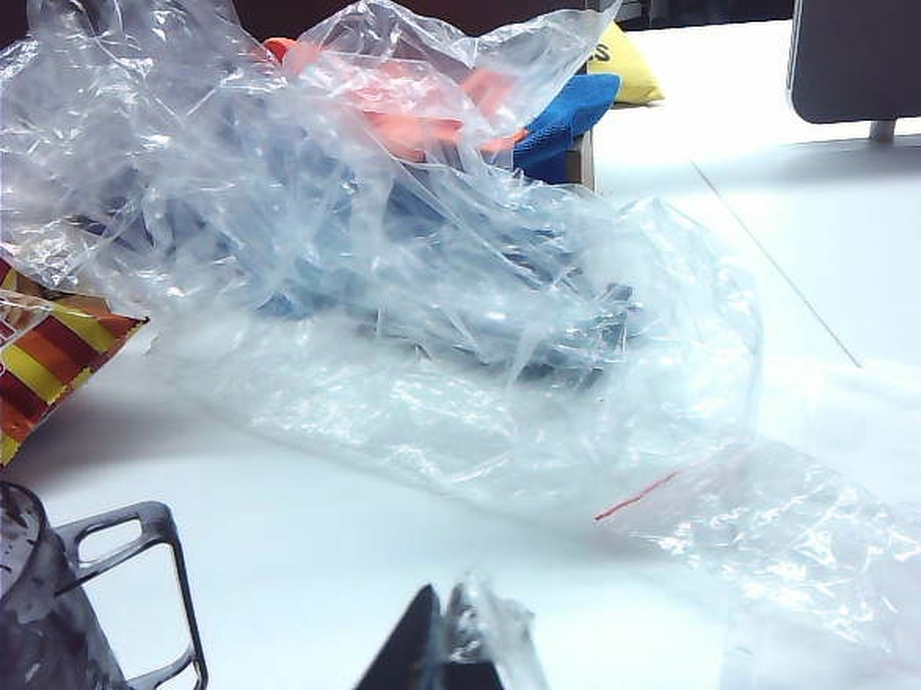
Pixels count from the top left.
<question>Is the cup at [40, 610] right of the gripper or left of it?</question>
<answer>left</answer>
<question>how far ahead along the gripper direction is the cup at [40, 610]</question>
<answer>roughly 48 millimeters</answer>
